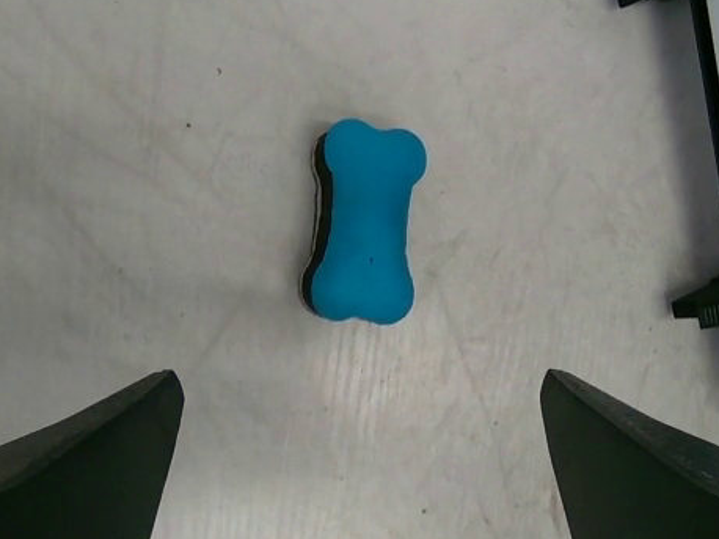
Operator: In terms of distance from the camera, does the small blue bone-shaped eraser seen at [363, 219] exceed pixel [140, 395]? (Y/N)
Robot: Y
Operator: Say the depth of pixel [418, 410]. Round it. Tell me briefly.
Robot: About 25 cm from the camera.
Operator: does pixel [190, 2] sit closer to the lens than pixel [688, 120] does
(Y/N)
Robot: Y
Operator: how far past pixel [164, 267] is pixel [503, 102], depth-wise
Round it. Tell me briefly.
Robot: Approximately 5 cm.
